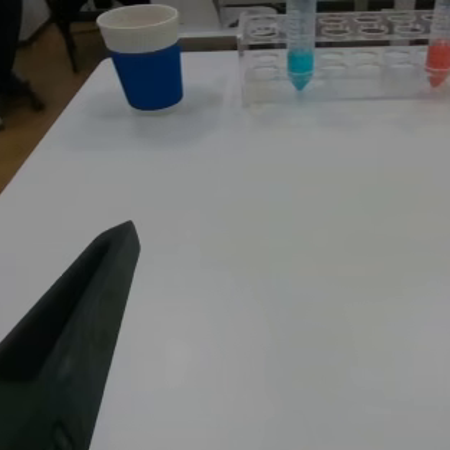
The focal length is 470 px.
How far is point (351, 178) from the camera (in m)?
0.395
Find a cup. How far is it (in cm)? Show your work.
Location: (140, 28)
Edge pixels: (113, 59), (180, 55)
Size in pixels = √((180 - 113)² + (59 - 55)²) = 67 px
Real size ≈ 6.4 cm
Depth = focal length · real size / size in pixels = 470 · 6.4 / 67 = 44.9 cm
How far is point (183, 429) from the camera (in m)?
0.237
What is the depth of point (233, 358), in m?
0.267
